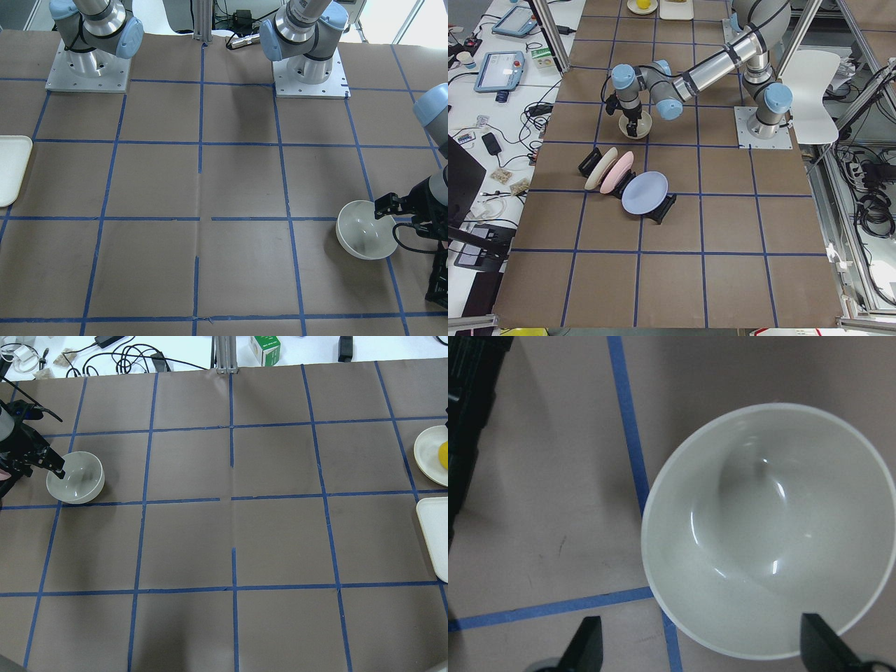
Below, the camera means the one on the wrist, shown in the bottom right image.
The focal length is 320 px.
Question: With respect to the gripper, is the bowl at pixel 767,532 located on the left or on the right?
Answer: right

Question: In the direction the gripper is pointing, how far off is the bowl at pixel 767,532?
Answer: 9.9 centimeters

